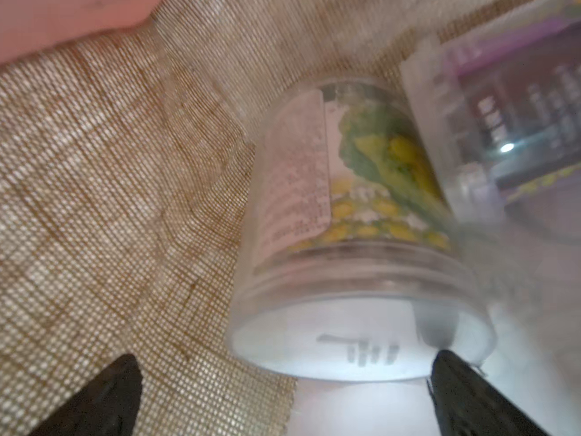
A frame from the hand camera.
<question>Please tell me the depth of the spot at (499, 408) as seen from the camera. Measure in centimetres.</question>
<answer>7.2 centimetres</answer>
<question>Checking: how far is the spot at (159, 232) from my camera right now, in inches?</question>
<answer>5.7 inches</answer>
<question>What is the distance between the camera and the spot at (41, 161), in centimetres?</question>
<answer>10.2 centimetres</answer>
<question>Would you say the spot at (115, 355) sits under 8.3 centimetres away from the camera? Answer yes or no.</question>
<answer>no</answer>
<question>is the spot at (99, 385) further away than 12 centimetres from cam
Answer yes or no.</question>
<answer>no</answer>
